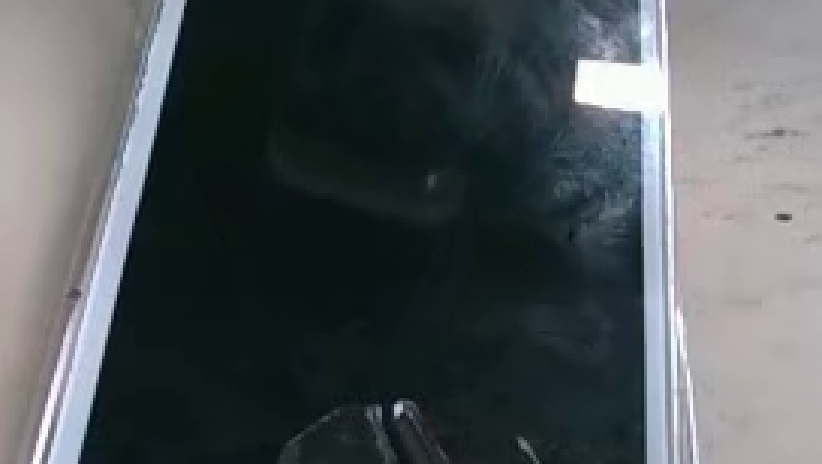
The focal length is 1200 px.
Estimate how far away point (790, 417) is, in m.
0.110
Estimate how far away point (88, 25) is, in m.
0.135
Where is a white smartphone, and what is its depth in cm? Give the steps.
Pixel: (296, 269)
Opposite edges: (94, 251), (669, 251)
Span in the image = 669 - 94 = 575 px
Physical span ≈ 5.5 cm
Depth = focal length * physical span / span in the image = 1200 * 5.5 / 575 = 11.5 cm
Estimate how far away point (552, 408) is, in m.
0.106
